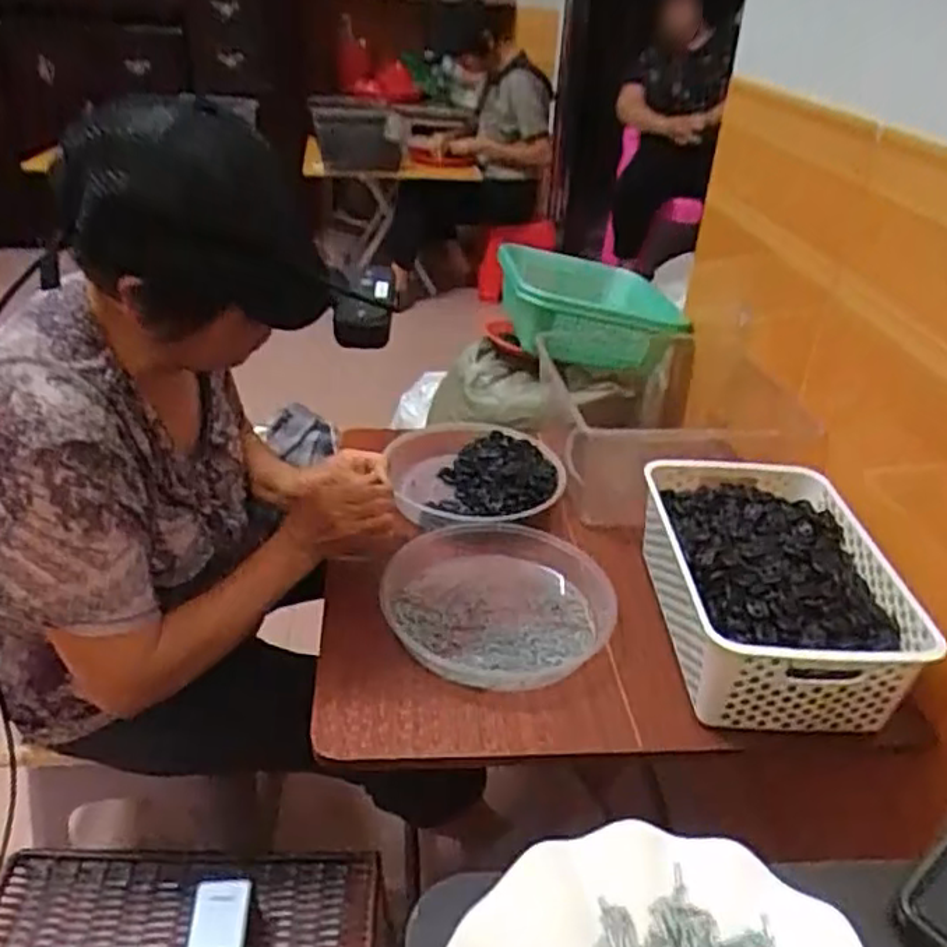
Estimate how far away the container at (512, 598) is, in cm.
86.2
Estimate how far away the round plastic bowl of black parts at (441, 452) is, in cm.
106.7
